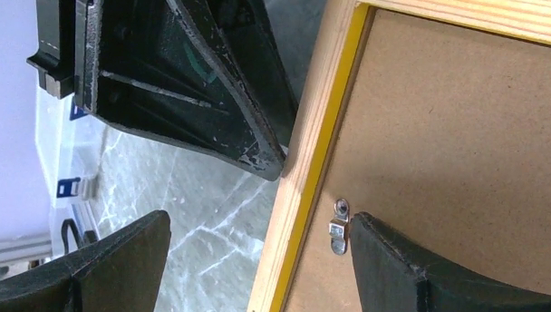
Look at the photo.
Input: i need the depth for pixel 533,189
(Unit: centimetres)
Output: Approx. 10.7cm.
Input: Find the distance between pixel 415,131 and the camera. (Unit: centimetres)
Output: Approx. 13.3cm.
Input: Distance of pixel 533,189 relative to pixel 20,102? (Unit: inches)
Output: Approx. 23.8in.
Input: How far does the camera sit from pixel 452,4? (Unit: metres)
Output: Approx. 0.112m.
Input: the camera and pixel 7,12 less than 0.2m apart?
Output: Nope.
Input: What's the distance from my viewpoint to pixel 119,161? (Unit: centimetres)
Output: Approx. 40.5cm.
